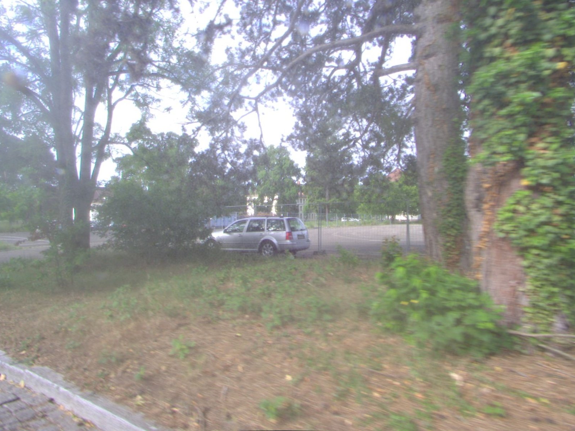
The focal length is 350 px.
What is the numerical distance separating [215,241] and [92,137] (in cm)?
498

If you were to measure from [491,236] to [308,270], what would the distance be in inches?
197

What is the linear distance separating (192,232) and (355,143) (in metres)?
6.46

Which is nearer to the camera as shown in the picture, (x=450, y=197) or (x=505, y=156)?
(x=505, y=156)

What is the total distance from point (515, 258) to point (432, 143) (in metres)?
2.92

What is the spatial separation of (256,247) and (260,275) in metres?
5.34

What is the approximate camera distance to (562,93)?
2.67 m

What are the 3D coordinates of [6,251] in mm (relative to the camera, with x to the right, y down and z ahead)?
(-13015, 1617, 16003)

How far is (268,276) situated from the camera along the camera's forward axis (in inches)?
269

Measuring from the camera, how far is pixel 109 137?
34.7 ft

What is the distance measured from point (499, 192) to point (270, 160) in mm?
7888

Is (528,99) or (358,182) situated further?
(358,182)

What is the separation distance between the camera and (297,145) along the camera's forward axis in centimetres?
1202

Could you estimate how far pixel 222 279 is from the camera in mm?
6721

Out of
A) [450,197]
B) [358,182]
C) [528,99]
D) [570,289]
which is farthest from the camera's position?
[358,182]

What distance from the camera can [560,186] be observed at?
2.79 meters

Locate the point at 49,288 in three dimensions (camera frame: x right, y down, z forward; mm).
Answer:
(-4421, 1300, 6433)

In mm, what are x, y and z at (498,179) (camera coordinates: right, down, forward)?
(1794, -292, 3046)

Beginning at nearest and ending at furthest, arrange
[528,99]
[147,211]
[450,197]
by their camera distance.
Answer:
[528,99]
[450,197]
[147,211]

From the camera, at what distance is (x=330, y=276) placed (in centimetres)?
706

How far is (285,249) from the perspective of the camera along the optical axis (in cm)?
1088

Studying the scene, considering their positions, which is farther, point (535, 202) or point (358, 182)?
point (358, 182)

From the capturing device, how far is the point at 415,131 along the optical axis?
6012 mm
